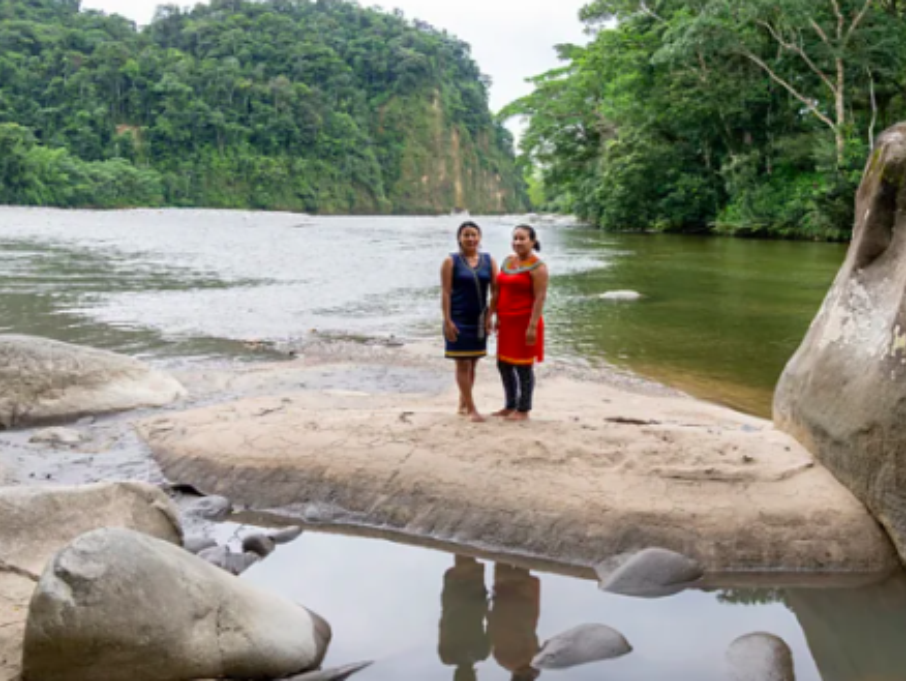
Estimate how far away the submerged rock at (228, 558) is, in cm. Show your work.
Opposite edges: (198, 551), (252, 565)
Real span ≈ 27.0 cm
Apparent span = √((252 − 198)² + (565 − 551)²) = 56 px
Focal length ≈ 850 px
Depth = focal length × real span / apparent span = 850 × 27.0 / 56 = 409.8 cm
